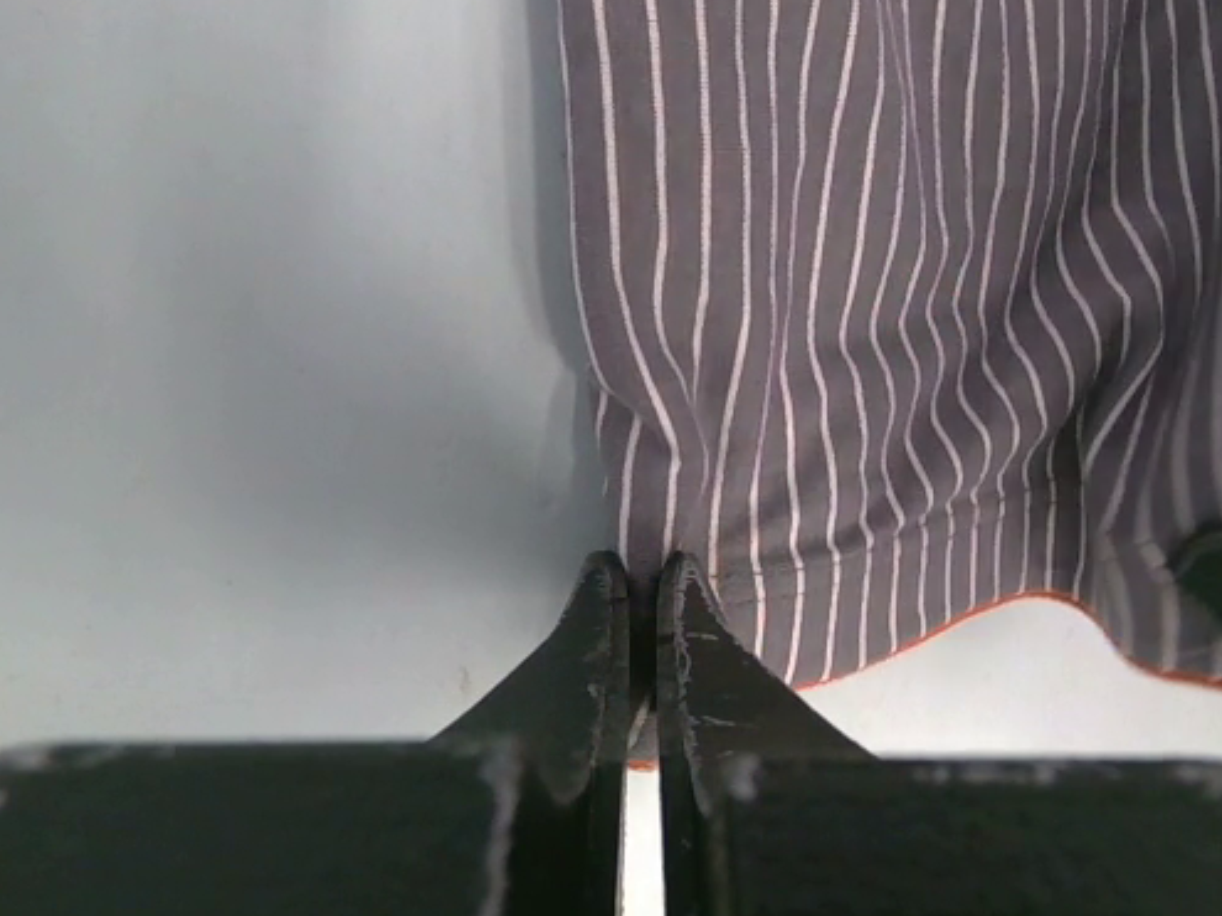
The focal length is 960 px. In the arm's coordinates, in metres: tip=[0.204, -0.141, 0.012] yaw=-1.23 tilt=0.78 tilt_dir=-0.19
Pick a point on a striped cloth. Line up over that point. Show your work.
Striped cloth: pixel (944, 235)
Going straight down, the gripper lands at: (626, 572)
Gap right in the picture ≈ 0.057 m
Gap up in the picture ≈ 0.052 m
Picture right, in the arm's axes = (cos(yaw), sin(yaw)) = (cos(-1.23), sin(-1.23)) = (0.334, -0.942)
Picture up, in the arm's axes = (-sin(yaw), cos(yaw)) = (0.942, 0.334)
Move = gap right * picture right + gap up * picture up = 0.057 * (0.334, -0.942) + 0.052 * (0.942, 0.334) = (0.068, -0.036) m
New position = tip + move = (0.204, -0.141) + (0.068, -0.036) = (0.272, -0.177) m
Distance to move = sqrt(0.068^2 + (-0.036)^2) = 0.077 m
Lined up to begin with (within 0.02 m)? 0.077 >= 0.02, so no
